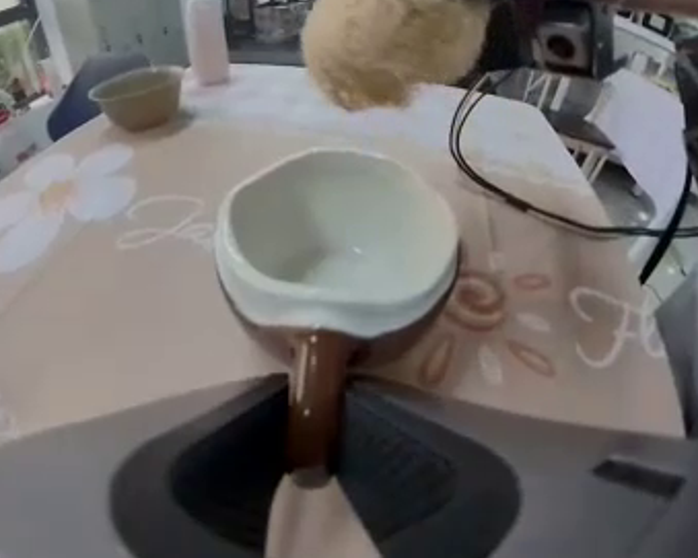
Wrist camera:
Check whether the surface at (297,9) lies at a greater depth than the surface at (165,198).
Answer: Yes.
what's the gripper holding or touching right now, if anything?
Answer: it seems to have the brown handle of a cup with a pale inside between its jaws.
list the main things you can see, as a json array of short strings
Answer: ["brown cup with pale inside", "olive-brown bowl", "pale pink bottle", "fuzzy tan object", "black cable", "table with floral cloth", "gripper"]
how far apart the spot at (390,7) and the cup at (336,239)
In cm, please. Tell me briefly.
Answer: ~9.8 cm
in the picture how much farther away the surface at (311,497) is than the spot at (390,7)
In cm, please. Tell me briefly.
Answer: The surface at (311,497) sits 4.9 cm further back.
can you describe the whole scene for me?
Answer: a gripper is at the handle of a brown cup with a pale inside, over a table with a pinkish-beige cloth printed with flowers and white script. further back there's a small olive-brown bowl, a pale pink bottle, a fuzzy tan object and a looping black cable. the background is a cluttered room with some furniture in it.
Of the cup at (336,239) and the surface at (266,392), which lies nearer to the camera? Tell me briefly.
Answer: The surface at (266,392), by the look of it.
